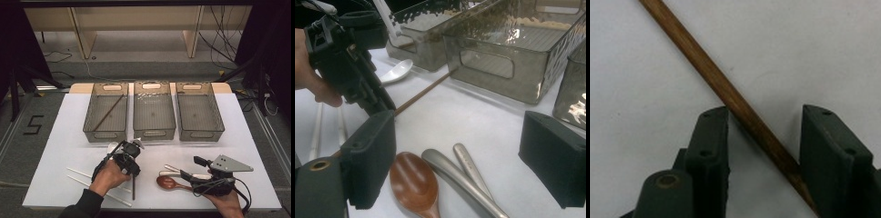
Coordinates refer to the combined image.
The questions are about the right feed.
> Where along the depth axis is the brown wooden chopstick at (723, 86), counting from the camera in centimetres?
10.7
> Where along the depth axis is the point at (818, 194), counting from the camera in centimetres?
7.6
> Where along the depth axis is the point at (878, 57), counting from the camera in centimetres?
11.1
